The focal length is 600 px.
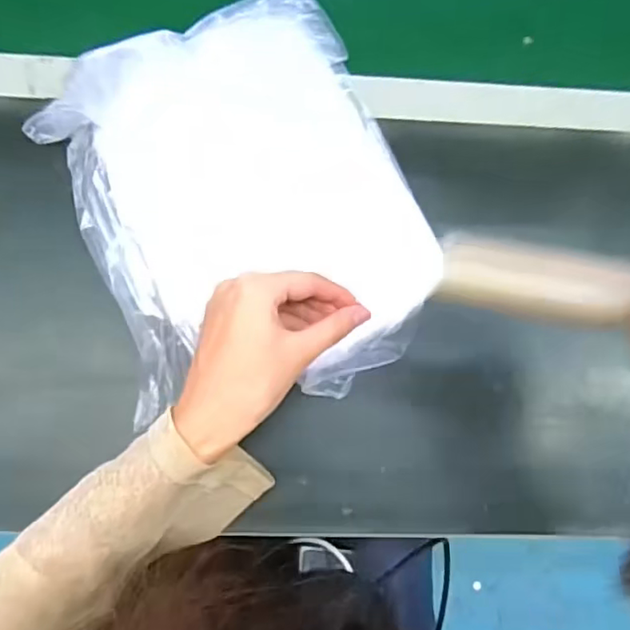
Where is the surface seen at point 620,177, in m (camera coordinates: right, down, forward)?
(0.232, -0.103, 0.476)

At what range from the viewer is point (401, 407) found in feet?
1.752

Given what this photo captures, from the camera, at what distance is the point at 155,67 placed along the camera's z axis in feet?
1.313

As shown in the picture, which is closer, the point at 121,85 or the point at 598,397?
the point at 121,85

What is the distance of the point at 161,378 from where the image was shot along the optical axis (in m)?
0.409

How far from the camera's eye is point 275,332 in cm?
33.8

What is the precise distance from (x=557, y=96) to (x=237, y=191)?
0.265 metres

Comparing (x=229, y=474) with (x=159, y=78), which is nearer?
(x=229, y=474)

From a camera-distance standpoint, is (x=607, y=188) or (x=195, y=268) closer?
(x=195, y=268)

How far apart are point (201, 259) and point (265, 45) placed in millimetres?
155

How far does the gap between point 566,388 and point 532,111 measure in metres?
0.214

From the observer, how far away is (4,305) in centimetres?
41.8

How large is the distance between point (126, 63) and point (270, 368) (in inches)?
8.57

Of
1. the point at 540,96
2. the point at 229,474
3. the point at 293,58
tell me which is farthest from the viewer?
the point at 540,96

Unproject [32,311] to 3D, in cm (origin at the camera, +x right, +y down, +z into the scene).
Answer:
(-19.9, -0.2, 42.0)

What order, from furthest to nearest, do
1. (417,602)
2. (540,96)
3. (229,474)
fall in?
(417,602)
(540,96)
(229,474)

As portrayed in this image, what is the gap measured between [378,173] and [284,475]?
0.267 metres

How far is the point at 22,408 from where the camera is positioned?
41.6 centimetres

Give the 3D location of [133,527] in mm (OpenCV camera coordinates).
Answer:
(-101, 119, 324)

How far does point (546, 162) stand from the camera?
1.593 ft

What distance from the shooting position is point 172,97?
0.406 metres

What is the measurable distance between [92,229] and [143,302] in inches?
2.32

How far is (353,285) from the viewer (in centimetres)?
44.2
